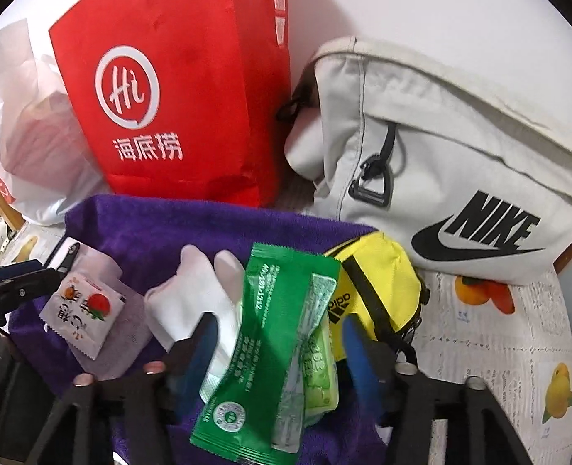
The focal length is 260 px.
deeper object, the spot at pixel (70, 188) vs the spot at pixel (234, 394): The spot at pixel (70, 188)
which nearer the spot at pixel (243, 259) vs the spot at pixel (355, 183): The spot at pixel (355, 183)
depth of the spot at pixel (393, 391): 6.4 centimeters
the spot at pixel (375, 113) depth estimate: 16.0 centimeters
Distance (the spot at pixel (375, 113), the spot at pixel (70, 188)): 36.6 centimeters
